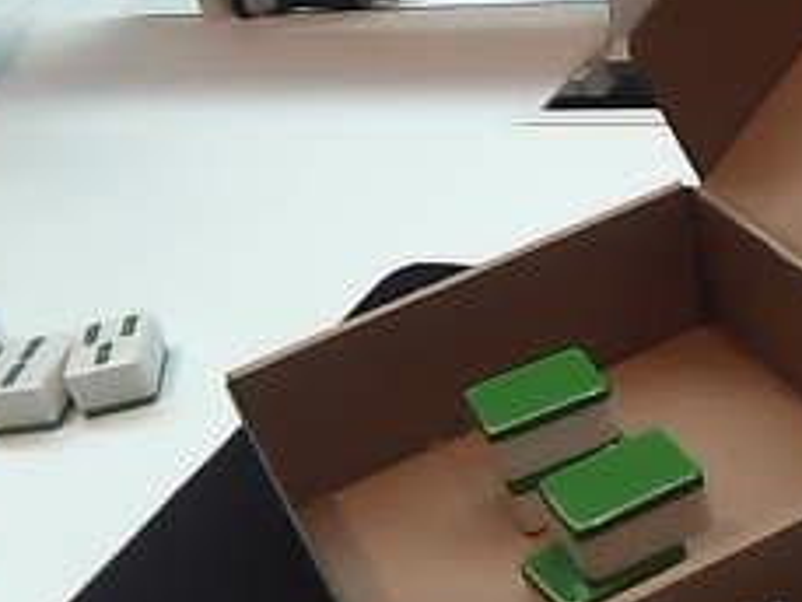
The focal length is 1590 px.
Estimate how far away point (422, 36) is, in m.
0.957
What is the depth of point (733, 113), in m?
0.588
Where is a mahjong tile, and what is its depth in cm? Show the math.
Location: (113, 369)
Edge pixels: (63, 376), (165, 350)
Span in pixels = √((165 - 63)² + (376 - 350)²) = 105 px
Actual span ≈ 4.2 cm
Depth = focal length × actual span / span in pixels = 1590 × 4.2 / 105 = 63.6 cm
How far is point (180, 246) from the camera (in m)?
0.798
